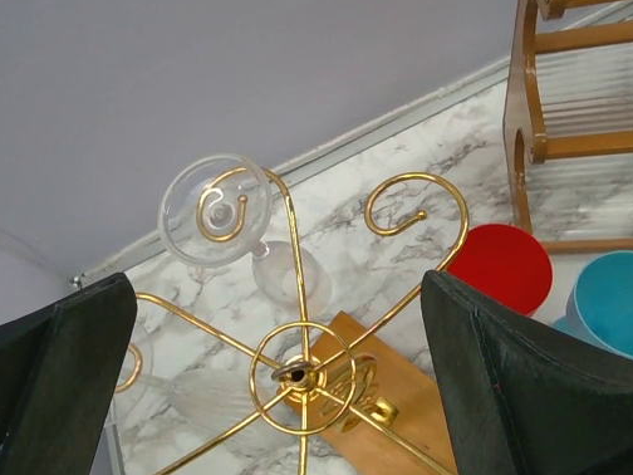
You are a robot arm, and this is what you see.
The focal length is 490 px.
Who's farther from the camera here, the surface at (x=482, y=357) or the surface at (x=142, y=182)?
Answer: the surface at (x=142, y=182)
What's the camera's distance to the surface at (x=356, y=214)?
Answer: 647 millimetres
Length of the straight line joining the surface at (x=118, y=196) and the surface at (x=142, y=182)?
Answer: 38 millimetres
Does the surface at (x=304, y=50) fall at a range of less than 400 millimetres from the camera? Yes or no?
Answer: no
need distance the surface at (x=435, y=187) to the surface at (x=544, y=371)
Answer: 573 millimetres
Which is more close to camera, the surface at (x=118, y=196) or the surface at (x=544, y=371)?
Answer: the surface at (x=544, y=371)
How far does the surface at (x=435, y=187) lie from the point of view of this shot?
Answer: 634 millimetres
